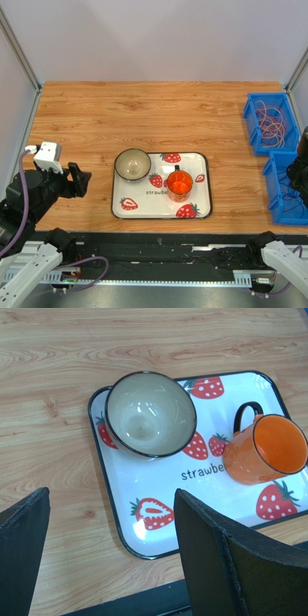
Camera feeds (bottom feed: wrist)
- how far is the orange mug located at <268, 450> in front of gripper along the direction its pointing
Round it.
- 0.22 metres
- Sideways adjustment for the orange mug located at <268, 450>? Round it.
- 0.24 metres to the right
